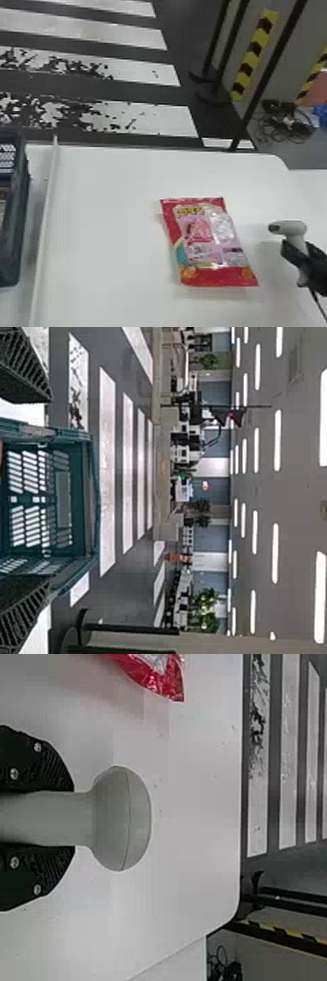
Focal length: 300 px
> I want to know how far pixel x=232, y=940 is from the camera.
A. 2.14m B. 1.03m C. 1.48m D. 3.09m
A
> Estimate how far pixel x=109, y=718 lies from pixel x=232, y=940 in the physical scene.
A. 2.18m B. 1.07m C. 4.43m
A
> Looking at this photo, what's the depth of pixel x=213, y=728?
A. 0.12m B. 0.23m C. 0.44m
C
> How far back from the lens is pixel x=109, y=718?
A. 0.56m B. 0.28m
B
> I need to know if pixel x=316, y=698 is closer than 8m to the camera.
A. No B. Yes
B
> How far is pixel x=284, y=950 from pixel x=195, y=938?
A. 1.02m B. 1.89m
B
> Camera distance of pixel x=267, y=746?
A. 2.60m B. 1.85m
A
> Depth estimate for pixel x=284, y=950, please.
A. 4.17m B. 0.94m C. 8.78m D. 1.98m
D
